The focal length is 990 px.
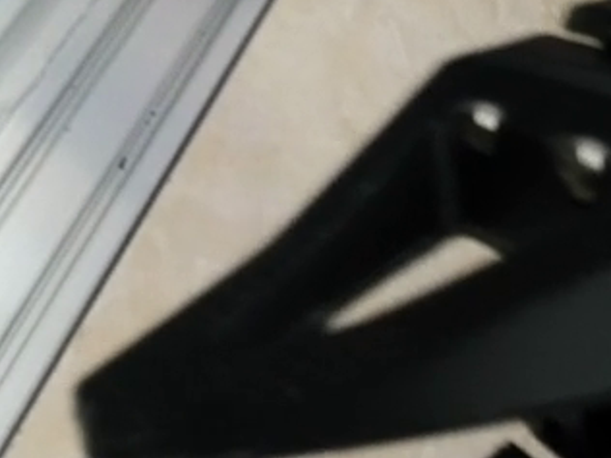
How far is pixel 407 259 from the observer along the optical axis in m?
0.131

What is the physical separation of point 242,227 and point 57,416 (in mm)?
102

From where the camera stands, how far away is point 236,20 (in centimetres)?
39.7

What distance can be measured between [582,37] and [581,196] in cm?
3.6

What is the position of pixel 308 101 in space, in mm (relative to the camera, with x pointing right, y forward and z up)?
(1, 404, 52)

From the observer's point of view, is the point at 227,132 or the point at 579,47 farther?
the point at 227,132

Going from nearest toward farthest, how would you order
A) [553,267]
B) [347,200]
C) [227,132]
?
1. [553,267]
2. [347,200]
3. [227,132]

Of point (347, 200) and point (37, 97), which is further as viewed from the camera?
point (37, 97)

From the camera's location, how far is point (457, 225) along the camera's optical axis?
0.135 meters

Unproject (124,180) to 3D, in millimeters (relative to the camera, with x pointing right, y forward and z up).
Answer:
(-66, 355, 17)

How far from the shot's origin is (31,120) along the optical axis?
1.126 ft

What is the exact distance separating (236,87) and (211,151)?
31mm

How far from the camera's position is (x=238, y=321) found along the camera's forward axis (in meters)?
0.112

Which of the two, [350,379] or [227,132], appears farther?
[227,132]

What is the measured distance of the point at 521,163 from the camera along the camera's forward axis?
122mm

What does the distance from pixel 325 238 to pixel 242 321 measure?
0.053ft

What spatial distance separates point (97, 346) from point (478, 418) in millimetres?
254

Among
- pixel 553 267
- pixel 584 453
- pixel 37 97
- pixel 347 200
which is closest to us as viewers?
pixel 553 267

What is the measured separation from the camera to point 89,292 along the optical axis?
0.339 m

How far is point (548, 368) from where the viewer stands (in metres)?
0.097

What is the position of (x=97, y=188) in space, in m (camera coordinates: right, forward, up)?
(-0.075, 0.349, 0.014)

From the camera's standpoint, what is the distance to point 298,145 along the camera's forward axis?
396 millimetres
